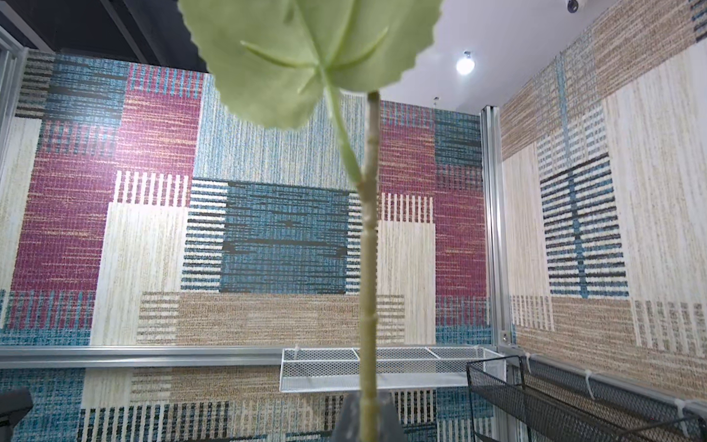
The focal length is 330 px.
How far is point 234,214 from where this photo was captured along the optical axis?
0.704 m

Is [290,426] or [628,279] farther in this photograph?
[290,426]

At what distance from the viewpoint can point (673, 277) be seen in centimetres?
42.7

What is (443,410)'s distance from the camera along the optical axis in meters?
0.727

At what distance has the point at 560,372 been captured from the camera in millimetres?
563

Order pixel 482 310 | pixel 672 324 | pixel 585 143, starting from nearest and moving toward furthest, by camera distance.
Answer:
1. pixel 672 324
2. pixel 585 143
3. pixel 482 310

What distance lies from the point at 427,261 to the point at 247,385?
17.59 inches

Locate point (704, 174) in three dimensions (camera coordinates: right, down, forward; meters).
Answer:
(0.430, -0.054, 0.393)

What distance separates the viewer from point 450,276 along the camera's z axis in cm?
77.9

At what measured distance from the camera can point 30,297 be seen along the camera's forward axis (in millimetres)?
617

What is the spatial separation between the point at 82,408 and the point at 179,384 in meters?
0.154

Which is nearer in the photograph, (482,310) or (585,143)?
(585,143)

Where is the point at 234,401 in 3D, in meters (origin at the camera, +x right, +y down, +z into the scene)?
(-0.228, 0.324, 0.655)

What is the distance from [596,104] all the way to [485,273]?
404 mm

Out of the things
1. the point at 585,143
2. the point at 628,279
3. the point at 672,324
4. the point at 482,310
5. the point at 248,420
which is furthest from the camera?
the point at 482,310

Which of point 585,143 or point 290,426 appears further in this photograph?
point 290,426

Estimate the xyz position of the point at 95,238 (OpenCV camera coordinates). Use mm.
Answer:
(-482, 31, 650)

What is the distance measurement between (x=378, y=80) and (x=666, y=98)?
0.559 metres

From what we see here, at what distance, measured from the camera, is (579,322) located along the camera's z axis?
22.48 inches

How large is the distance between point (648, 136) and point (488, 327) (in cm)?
48.2

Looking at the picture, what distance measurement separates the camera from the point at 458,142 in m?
0.835

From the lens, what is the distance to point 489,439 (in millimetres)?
620

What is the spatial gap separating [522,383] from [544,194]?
0.357 meters
